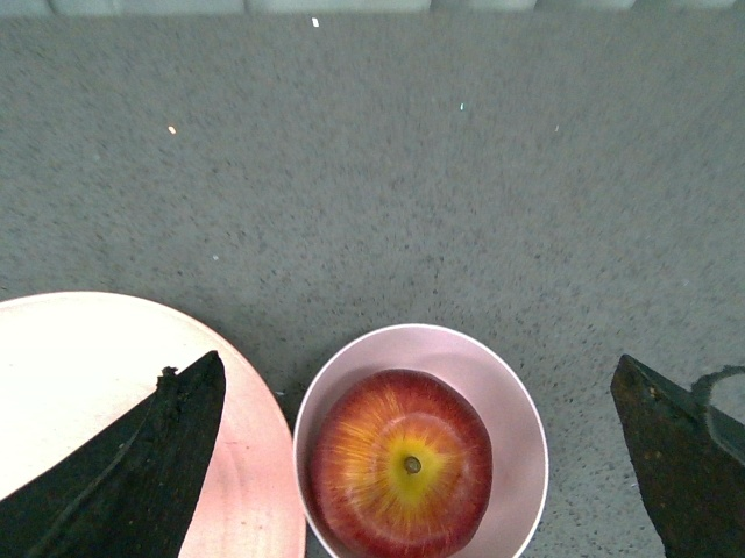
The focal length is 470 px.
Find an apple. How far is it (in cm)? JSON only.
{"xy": [402, 452], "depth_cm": 18.5}
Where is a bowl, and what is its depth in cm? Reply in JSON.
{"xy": [438, 351], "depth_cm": 24.5}
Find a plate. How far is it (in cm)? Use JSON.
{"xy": [84, 355], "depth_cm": 23.8}
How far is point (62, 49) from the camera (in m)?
0.340
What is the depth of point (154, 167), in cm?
30.8
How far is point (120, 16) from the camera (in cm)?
36.2
